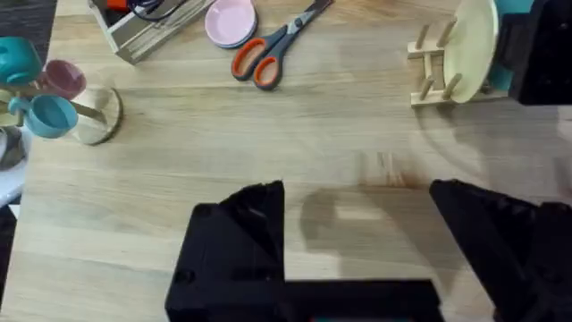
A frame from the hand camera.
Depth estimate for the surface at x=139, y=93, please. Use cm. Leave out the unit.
52.1
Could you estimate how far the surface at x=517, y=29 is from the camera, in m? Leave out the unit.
0.242
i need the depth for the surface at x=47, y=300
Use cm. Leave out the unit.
50.2
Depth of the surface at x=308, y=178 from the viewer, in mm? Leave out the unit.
437
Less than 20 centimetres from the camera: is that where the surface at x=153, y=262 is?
no
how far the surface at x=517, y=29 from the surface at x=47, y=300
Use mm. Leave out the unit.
672
